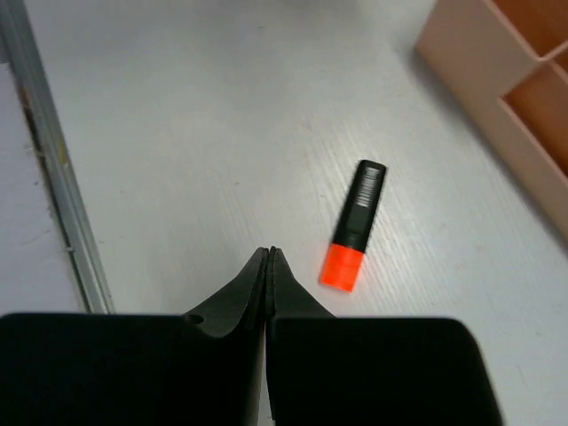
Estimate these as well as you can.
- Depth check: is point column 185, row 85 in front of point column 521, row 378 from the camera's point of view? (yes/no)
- no
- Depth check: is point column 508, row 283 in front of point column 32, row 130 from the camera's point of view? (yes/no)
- yes
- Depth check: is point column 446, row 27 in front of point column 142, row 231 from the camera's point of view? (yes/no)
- yes
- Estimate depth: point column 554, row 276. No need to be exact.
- around 27 centimetres
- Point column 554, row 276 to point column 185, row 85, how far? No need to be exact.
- around 34 centimetres
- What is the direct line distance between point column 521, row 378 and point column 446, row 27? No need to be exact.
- around 27 centimetres
